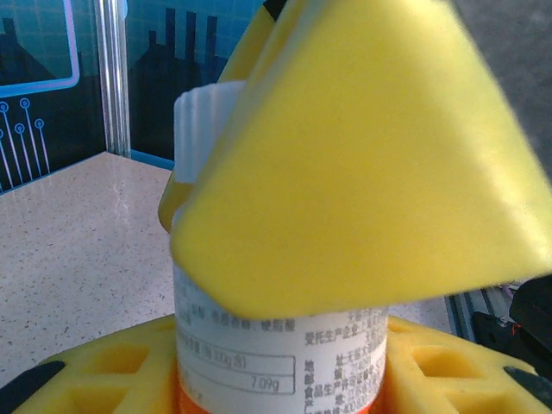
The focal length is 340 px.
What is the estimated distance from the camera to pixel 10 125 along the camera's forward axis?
1.791 ft

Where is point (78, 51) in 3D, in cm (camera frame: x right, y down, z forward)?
(-37.2, -29.1, 62.4)

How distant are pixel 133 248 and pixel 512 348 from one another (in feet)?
1.59

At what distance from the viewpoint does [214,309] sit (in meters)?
0.05

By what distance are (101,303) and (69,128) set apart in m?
0.43

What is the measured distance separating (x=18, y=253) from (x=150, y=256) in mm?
163

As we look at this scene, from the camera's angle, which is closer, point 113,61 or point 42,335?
point 42,335

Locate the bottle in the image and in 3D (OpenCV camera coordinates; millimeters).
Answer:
(276, 355), at (0, 22, 49)

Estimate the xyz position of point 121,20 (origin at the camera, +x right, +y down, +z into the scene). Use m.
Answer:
(-0.301, -0.362, 0.646)

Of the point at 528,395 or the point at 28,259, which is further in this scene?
the point at 28,259

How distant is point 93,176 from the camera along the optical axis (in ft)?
2.08

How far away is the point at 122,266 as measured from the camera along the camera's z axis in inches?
17.36

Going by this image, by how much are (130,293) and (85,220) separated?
181mm

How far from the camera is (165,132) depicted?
0.74m

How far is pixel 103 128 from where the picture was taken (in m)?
0.74

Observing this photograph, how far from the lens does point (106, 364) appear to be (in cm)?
6.6

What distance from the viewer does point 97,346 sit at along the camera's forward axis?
6.8cm

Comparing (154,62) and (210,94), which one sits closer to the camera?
(210,94)
